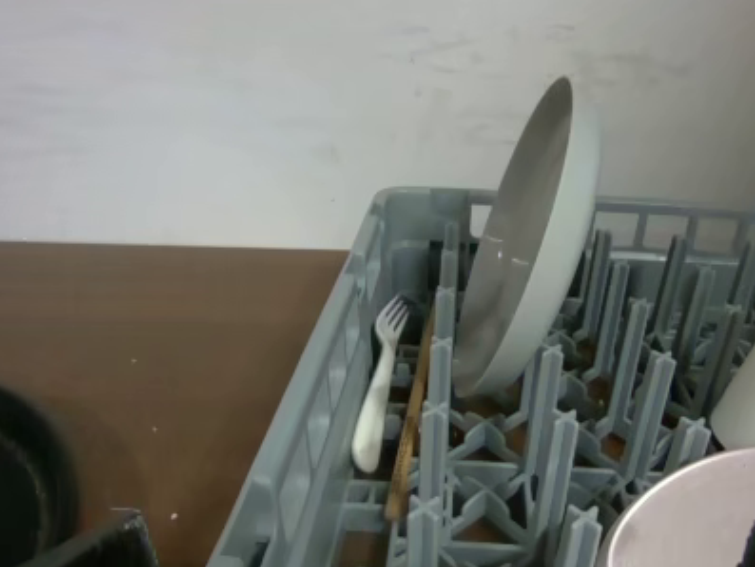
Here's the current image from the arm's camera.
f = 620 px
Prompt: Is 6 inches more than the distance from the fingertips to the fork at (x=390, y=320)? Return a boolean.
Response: False

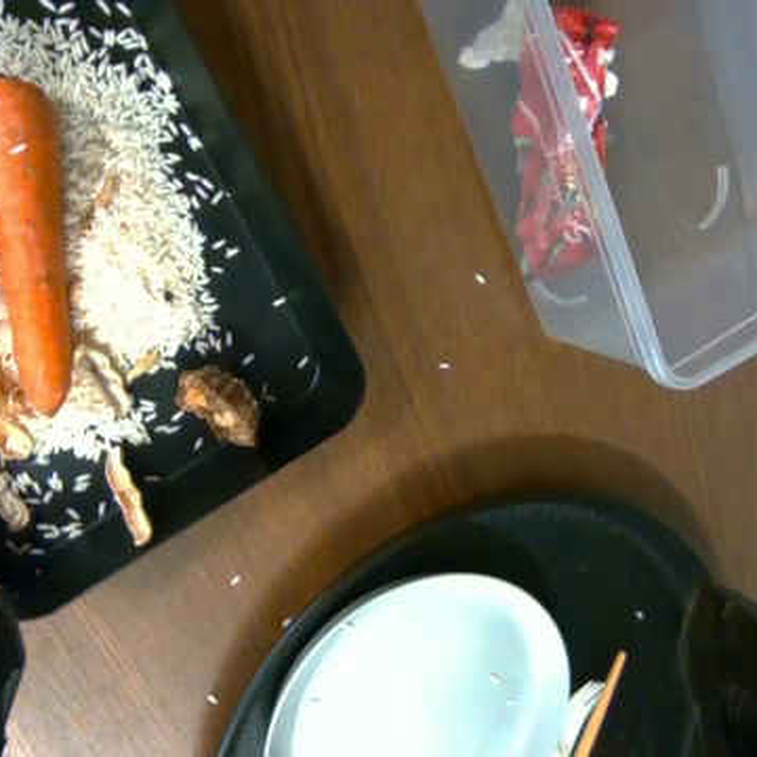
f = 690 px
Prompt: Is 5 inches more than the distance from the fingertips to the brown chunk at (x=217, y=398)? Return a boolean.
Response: False

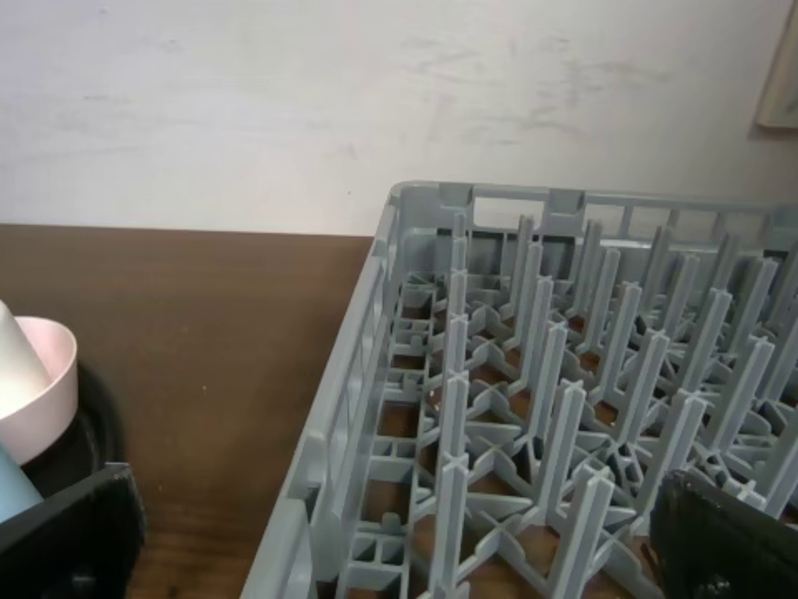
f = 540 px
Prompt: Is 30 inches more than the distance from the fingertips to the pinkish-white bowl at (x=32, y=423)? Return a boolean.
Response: True

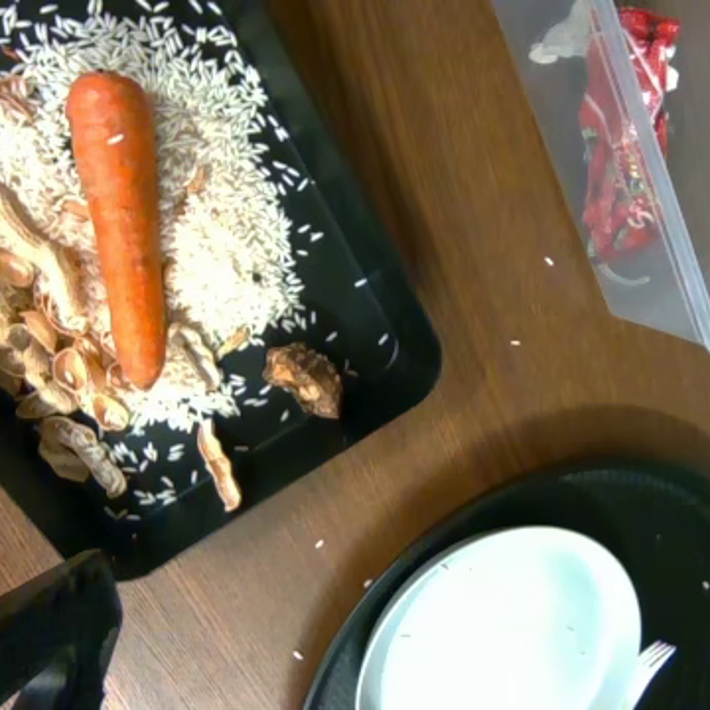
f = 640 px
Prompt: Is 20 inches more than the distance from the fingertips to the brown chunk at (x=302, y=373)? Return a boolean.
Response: True

